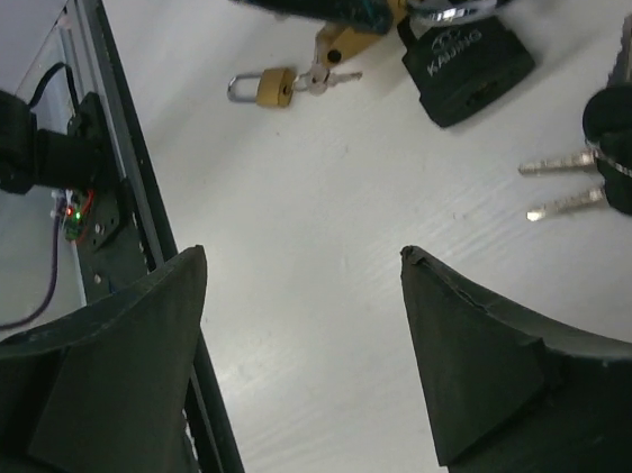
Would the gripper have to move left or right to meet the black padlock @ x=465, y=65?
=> Right, as far as I can tell.
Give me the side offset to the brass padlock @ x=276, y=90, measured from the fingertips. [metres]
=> About 0.022 metres to the left.
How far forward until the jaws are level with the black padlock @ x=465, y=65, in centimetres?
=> 11.4 centimetres more.
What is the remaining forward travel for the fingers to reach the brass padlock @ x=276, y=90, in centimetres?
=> 19.1 centimetres or so.
